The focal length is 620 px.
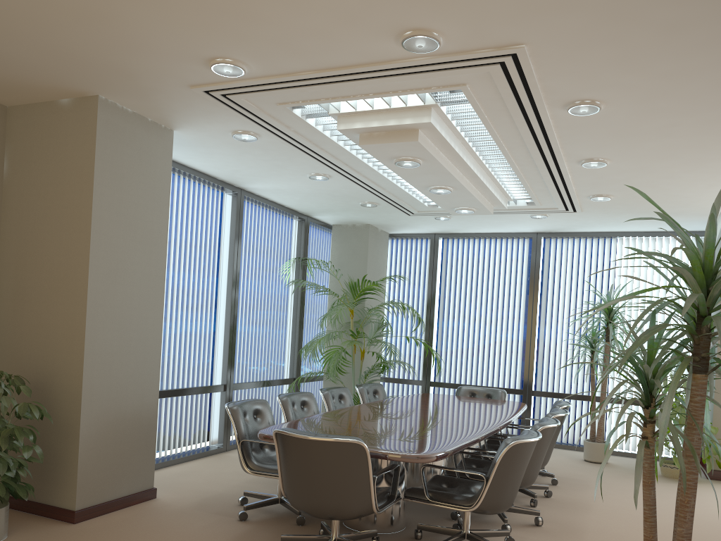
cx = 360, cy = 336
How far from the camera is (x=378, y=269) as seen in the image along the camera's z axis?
9.40 meters

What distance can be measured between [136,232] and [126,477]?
1.90 m

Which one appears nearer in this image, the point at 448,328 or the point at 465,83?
the point at 465,83

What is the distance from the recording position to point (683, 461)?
1.94 m

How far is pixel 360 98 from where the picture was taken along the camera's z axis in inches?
163

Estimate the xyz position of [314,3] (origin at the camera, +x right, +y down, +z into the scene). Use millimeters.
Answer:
(-221, -1600, 2981)

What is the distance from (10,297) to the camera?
185 inches

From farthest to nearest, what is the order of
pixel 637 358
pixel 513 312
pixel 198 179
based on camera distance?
1. pixel 513 312
2. pixel 198 179
3. pixel 637 358

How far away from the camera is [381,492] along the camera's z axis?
412 cm

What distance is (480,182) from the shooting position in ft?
19.1

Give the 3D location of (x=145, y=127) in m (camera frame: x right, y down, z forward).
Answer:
(-1.67, -1.63, 4.82)

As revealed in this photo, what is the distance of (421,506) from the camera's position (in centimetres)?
539

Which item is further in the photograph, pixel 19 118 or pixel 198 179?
pixel 198 179

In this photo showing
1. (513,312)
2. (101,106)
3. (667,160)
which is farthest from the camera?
(513,312)

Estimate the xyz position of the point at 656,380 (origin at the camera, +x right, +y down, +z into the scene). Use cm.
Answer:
(93, 14, 196)

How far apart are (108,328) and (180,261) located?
79.9 inches

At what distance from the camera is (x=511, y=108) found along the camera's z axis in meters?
4.15

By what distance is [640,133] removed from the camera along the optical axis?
453 centimetres

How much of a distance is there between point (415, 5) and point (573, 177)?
11.1 feet

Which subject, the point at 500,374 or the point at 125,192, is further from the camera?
the point at 500,374

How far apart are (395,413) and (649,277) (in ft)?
15.7

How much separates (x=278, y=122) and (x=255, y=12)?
1.63 metres

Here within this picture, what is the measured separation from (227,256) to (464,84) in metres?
3.99
